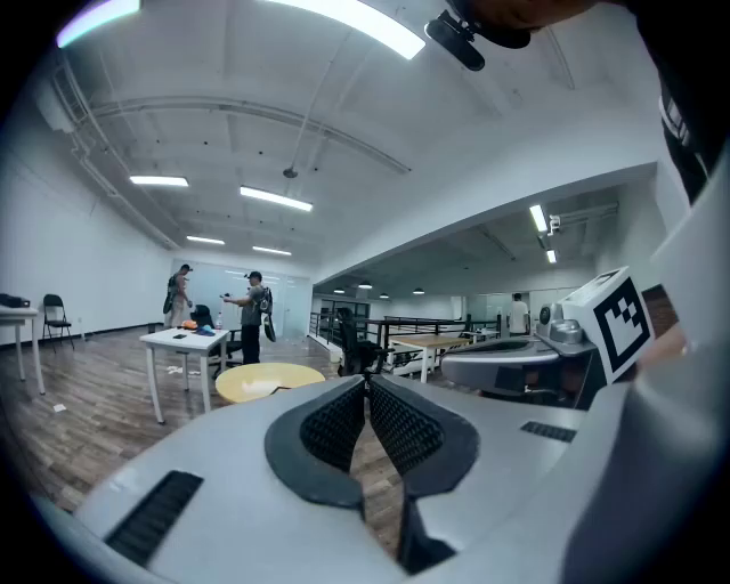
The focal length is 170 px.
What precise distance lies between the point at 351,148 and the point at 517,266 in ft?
21.951

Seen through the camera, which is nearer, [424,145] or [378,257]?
[424,145]

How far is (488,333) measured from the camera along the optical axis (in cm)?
370.9

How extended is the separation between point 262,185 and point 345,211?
211.3 cm

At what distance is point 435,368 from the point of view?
10.827 ft

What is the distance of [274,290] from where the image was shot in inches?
239.22

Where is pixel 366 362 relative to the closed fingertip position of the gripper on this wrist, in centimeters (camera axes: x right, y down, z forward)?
(0.6, 72.2, 170.6)

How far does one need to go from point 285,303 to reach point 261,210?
11.314 feet

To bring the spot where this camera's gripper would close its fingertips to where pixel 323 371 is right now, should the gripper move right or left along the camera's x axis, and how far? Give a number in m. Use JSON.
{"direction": "left", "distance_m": 0.780}

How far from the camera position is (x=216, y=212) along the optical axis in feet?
13.161

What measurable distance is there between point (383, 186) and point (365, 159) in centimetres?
66.1

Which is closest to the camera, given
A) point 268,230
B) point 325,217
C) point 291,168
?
point 291,168

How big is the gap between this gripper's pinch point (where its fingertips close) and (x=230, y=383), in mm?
992

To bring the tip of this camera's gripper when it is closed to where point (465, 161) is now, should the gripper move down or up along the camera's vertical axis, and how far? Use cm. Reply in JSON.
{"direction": "up", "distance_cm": 163.4}

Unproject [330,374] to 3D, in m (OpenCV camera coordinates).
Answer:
(-0.616, 1.452, 2.811)

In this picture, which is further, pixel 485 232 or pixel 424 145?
pixel 485 232

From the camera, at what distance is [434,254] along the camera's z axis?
5612mm

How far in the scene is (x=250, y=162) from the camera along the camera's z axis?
245.9cm

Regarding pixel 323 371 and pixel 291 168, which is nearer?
pixel 291 168

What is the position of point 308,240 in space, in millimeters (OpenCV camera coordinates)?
(-2076, -1893, 5973)

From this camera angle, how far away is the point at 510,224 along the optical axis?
135.57 inches

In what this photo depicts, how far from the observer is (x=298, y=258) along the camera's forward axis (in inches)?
262.31

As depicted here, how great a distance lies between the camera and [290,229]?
553.6 cm

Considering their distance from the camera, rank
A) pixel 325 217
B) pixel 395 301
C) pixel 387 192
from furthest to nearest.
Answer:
pixel 395 301 > pixel 325 217 > pixel 387 192

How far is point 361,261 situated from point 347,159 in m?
1.976

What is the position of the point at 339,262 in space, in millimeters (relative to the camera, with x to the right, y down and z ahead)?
(-706, -784, 4578)

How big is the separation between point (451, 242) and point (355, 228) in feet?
10.146
